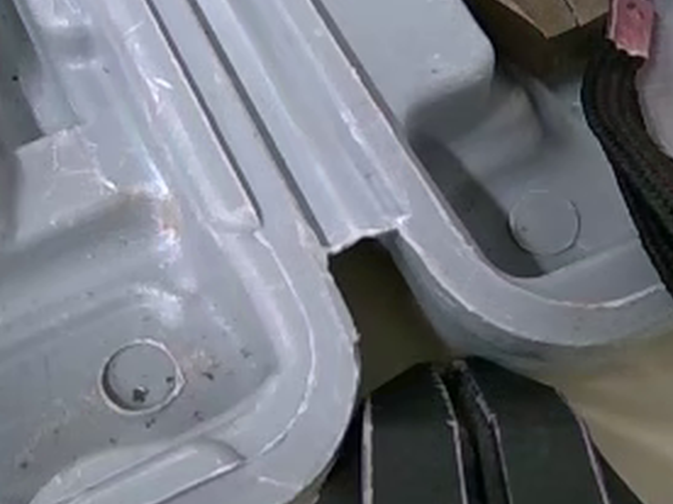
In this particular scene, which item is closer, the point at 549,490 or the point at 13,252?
the point at 549,490

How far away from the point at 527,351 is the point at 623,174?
0.022 m

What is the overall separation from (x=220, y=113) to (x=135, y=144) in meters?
0.013

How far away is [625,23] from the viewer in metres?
0.115

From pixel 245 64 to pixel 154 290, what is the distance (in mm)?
26

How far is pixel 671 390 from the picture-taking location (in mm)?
103

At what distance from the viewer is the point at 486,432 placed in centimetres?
8.4

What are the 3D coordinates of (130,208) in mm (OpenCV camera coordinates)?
(-22, -5, 100)

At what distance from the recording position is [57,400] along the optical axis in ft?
0.322

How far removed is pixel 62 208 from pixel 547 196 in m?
0.053

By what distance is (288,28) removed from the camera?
3.93 inches

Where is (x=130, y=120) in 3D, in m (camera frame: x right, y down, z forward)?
(-0.022, -0.014, 0.102)

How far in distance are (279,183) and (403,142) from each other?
0.043 ft

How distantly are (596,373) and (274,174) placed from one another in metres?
0.042

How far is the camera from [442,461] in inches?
3.14

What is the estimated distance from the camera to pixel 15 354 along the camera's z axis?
10.0 centimetres

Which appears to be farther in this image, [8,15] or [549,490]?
[8,15]

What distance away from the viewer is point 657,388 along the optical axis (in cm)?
10.3

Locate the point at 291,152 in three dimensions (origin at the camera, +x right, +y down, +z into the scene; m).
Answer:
(-0.005, -0.010, 0.094)

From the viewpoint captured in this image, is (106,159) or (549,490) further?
(106,159)

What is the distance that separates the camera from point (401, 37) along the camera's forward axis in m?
0.100
